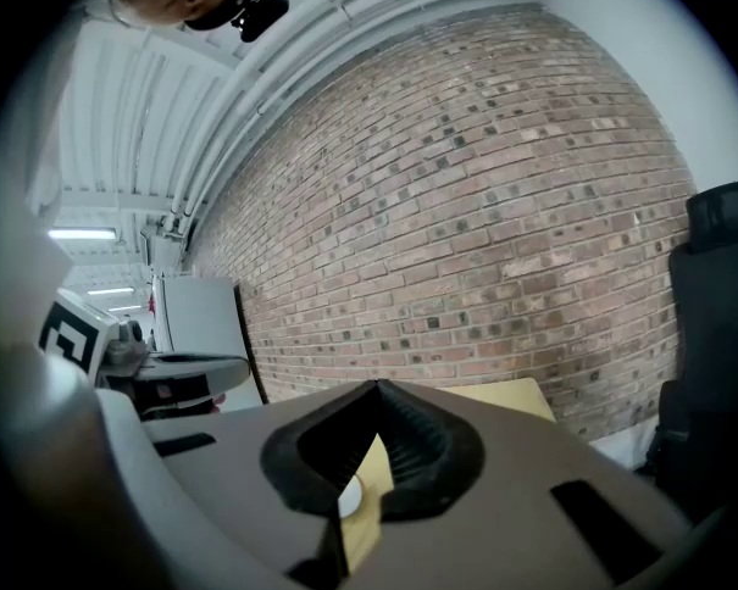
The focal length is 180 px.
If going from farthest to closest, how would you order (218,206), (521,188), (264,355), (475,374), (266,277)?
1. (218,206)
2. (264,355)
3. (266,277)
4. (475,374)
5. (521,188)

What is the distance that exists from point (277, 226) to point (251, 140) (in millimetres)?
1023

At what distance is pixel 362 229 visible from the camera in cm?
70.6

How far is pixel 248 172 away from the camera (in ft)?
3.838

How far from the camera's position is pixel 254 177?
111.6 centimetres

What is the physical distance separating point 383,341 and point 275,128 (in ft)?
5.329

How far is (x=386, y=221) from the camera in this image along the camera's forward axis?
653mm

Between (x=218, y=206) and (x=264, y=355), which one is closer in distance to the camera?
(x=264, y=355)

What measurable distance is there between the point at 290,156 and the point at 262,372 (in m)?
1.498

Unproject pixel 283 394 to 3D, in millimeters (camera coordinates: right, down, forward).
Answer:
(-595, 692, 1136)

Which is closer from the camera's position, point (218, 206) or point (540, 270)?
point (540, 270)

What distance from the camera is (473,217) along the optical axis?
50.4cm

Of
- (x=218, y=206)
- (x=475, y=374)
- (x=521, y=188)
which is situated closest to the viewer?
(x=521, y=188)

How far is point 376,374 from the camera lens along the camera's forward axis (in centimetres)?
74.5

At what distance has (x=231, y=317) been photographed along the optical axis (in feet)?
3.896

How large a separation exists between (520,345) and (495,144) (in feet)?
2.202

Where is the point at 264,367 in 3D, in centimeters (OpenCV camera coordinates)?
(-78.2, 54.3, 122.7)

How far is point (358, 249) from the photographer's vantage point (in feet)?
2.381

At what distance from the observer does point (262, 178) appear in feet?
3.461

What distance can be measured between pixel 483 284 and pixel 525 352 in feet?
0.868

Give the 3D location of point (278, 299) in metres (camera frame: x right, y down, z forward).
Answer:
(-0.533, 0.027, 1.029)

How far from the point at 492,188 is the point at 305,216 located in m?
0.819

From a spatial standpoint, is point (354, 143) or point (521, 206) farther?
point (354, 143)
